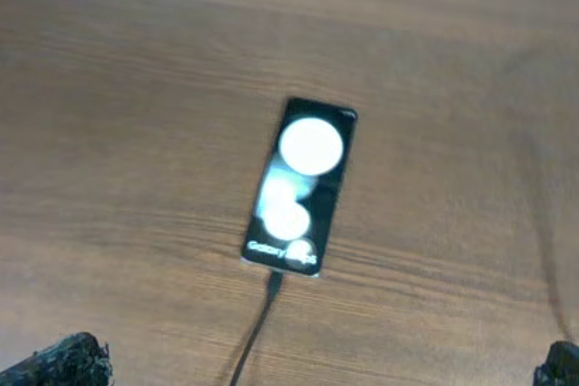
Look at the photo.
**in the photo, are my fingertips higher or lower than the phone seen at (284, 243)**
Lower

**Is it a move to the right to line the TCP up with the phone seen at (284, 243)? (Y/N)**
N

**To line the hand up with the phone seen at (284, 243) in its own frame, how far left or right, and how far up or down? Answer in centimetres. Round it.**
4 cm to the left / 14 cm down

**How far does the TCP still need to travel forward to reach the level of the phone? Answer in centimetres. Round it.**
Roughly 27 cm

